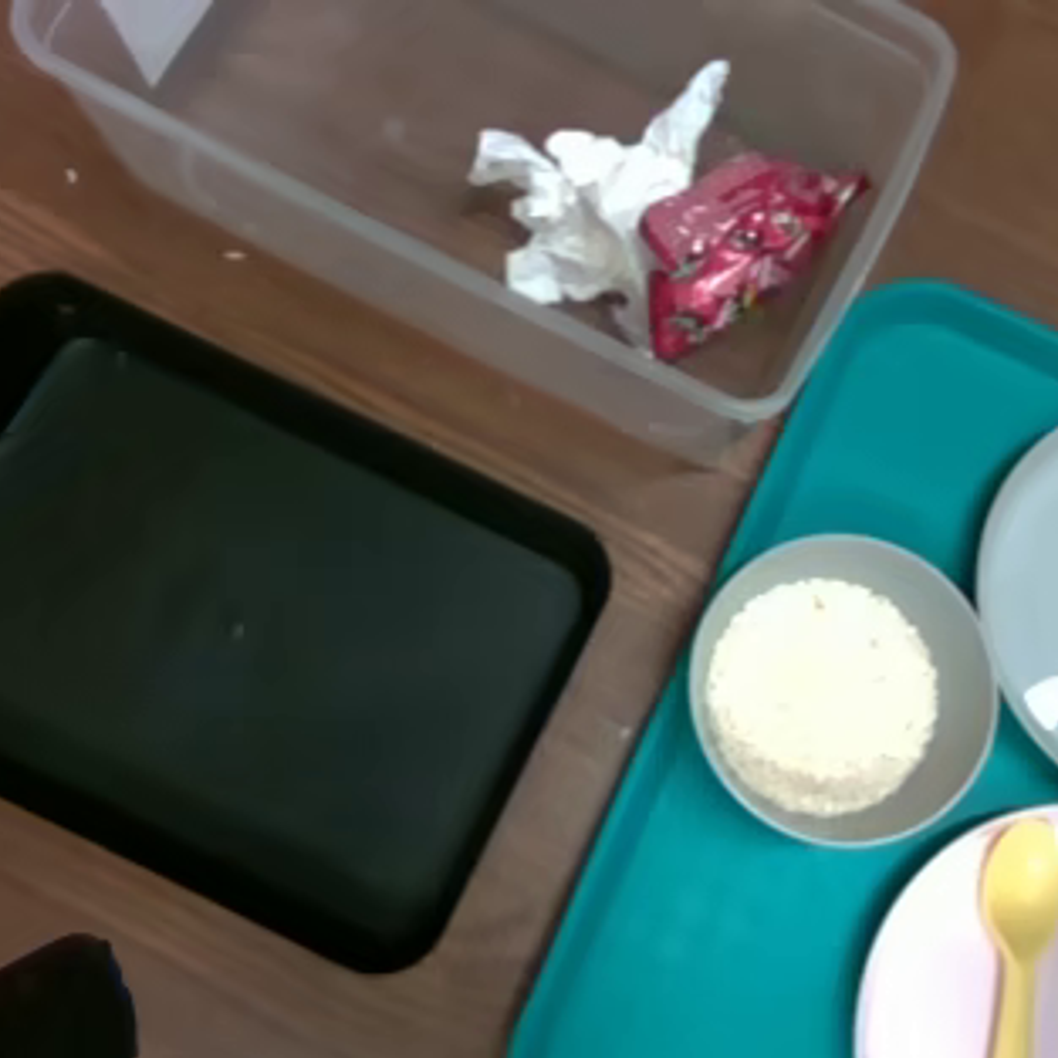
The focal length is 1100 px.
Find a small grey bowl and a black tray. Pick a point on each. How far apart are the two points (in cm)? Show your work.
Small grey bowl: pixel (856, 559), depth ≈ 44.5 cm
Black tray: pixel (170, 603), depth ≈ 44.7 cm
Difference across the image ≈ 28.0 cm
Depth difference = 44.7 - 44.5 = 0.2 cm
Straight-line distance = √(difference across the image² + depth difference²) = √(28.0² + 0.2²) = 28.0 cm
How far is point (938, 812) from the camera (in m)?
0.420
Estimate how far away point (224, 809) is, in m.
0.434
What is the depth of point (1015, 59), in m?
0.543
